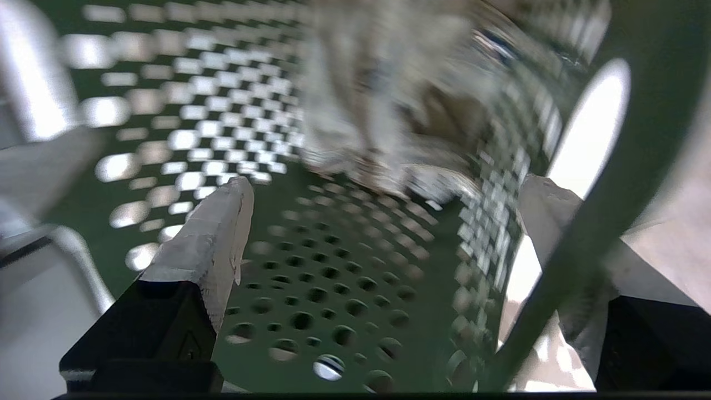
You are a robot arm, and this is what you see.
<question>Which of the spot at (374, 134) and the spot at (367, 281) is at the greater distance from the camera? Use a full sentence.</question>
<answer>Given the spot at (374, 134) and the spot at (367, 281), the farther one from the lens is the spot at (374, 134).</answer>
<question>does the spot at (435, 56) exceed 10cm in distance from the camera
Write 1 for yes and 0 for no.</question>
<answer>1</answer>
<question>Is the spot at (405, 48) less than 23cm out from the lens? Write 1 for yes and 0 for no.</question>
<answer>0</answer>
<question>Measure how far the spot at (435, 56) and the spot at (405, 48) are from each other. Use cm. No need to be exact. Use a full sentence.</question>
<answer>The estimated distance from the spot at (405, 48) to the spot at (435, 56) is 4cm.</answer>
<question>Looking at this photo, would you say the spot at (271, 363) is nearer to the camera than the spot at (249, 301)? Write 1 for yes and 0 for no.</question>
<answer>1</answer>
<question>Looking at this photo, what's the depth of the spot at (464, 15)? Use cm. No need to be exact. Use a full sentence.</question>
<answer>The range from the camera to the spot at (464, 15) is 32cm.</answer>
